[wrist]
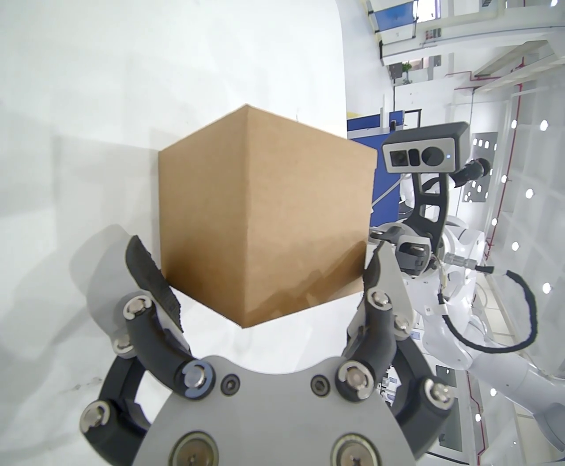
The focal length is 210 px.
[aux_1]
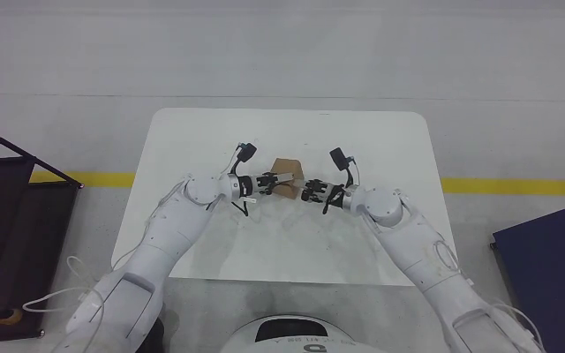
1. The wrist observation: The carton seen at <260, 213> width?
Approximately 8.7 cm.
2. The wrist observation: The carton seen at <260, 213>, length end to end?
Approximately 12.5 cm.
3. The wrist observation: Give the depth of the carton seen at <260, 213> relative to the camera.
Approximately 8.4 cm.
